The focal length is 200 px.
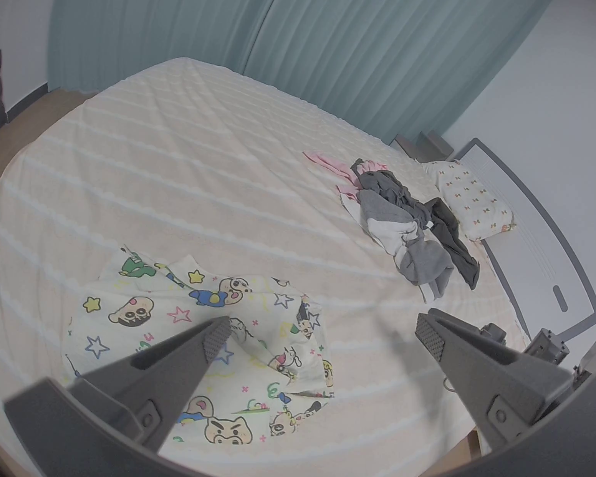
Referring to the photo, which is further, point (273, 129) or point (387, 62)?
point (387, 62)

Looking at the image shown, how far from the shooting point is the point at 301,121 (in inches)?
29.41

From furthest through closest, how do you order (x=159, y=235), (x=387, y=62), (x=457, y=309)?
1. (x=387, y=62)
2. (x=457, y=309)
3. (x=159, y=235)

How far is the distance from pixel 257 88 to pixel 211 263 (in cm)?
89.6

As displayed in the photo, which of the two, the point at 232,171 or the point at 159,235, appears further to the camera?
the point at 232,171

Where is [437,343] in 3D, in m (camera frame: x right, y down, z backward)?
(0.060, 0.049, -0.070)

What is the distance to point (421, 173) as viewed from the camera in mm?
1087

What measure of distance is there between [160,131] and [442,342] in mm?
590

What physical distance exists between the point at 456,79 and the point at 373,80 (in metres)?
0.729

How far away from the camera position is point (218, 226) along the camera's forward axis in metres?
0.336

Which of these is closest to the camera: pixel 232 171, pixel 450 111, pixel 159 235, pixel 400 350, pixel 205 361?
pixel 205 361

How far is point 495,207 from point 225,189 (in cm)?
139.8

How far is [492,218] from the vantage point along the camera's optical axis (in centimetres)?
81.4

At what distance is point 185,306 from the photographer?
21.4 cm

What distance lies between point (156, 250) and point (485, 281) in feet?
3.835

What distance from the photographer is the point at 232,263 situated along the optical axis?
0.312 meters

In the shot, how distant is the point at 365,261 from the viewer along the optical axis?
434mm

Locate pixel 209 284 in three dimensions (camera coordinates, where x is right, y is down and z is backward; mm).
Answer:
(-118, 62, -258)

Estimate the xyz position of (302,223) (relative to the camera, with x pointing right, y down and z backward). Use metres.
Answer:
(0.010, -0.031, -0.422)

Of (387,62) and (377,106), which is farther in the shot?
(377,106)

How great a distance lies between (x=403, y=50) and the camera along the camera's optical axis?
2.772 ft

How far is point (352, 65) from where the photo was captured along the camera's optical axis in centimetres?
96.8

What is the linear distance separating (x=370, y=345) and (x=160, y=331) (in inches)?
12.51
